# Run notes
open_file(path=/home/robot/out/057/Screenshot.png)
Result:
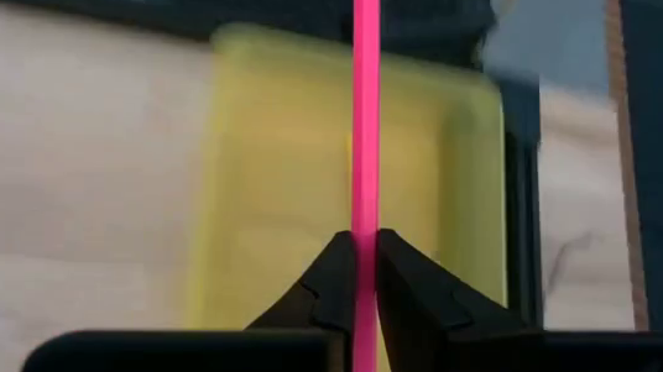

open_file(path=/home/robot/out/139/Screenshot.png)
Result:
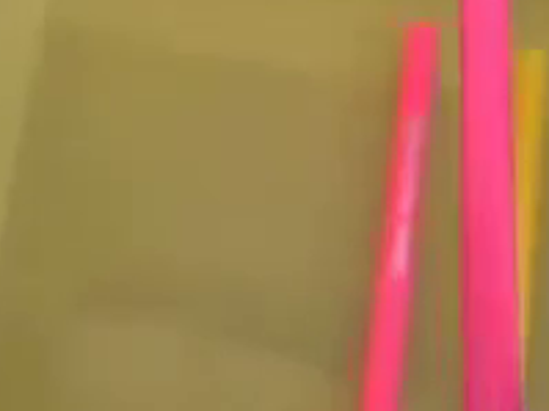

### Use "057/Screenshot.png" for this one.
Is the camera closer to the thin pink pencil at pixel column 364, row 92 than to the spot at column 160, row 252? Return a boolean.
True

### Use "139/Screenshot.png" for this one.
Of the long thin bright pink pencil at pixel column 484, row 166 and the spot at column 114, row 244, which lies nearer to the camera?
The long thin bright pink pencil at pixel column 484, row 166.

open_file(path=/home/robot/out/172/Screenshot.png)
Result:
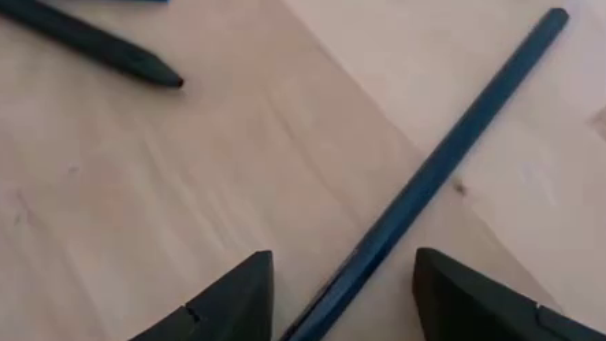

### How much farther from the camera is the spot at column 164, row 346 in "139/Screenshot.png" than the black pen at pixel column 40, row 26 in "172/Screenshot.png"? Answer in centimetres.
4.9 cm.

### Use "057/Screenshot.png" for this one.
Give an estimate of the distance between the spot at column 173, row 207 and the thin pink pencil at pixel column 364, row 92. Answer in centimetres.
About 20.2 cm.

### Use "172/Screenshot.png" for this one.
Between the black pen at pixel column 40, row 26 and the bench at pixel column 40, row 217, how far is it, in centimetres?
About 6.0 cm.

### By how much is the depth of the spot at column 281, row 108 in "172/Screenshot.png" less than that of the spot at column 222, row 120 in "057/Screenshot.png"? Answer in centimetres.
15.5 cm.

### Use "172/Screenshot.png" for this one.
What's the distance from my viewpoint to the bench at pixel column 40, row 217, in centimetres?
About 11.0 cm.

